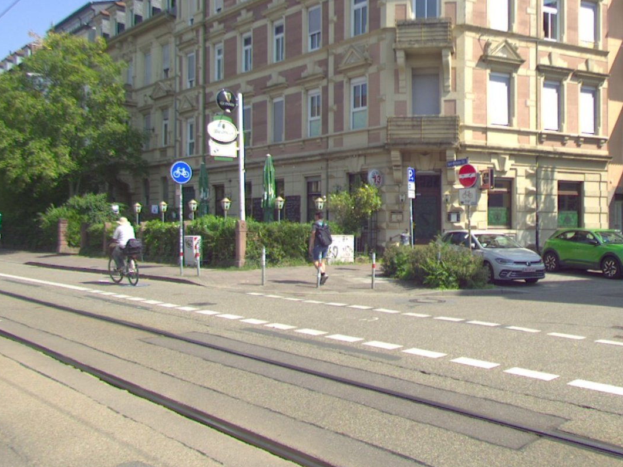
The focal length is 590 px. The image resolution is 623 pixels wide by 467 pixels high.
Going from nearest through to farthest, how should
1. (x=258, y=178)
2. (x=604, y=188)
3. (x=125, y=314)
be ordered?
(x=125, y=314)
(x=604, y=188)
(x=258, y=178)

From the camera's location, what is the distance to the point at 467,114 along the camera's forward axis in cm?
2113

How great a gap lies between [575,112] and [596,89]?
1.72 metres

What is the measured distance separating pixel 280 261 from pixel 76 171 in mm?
17427

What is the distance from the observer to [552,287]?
1507cm

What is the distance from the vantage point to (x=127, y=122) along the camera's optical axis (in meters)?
39.1

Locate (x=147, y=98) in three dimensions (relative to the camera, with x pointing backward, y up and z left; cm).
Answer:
(-3773, 811, 993)

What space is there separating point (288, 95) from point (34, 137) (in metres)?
13.7

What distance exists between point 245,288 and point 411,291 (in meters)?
4.18

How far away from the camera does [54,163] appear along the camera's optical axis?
31036 mm

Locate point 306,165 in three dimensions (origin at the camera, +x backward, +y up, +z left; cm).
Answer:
(-2586, 288, 16)

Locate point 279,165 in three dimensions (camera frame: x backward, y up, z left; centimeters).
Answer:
(-2733, 303, 141)

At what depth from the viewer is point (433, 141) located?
20423mm

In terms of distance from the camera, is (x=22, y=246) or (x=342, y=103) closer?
(x=342, y=103)

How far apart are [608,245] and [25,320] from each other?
15.3 meters

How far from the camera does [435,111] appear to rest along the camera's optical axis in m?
22.1

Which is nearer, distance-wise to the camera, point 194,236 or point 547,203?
point 194,236

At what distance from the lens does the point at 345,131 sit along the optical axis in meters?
23.7

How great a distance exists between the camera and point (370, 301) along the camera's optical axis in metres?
12.3

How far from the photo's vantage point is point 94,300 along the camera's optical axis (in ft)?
42.0

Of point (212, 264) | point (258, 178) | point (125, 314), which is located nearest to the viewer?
point (125, 314)

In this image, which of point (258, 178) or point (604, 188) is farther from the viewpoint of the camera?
point (258, 178)

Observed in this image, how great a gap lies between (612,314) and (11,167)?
97.0 feet
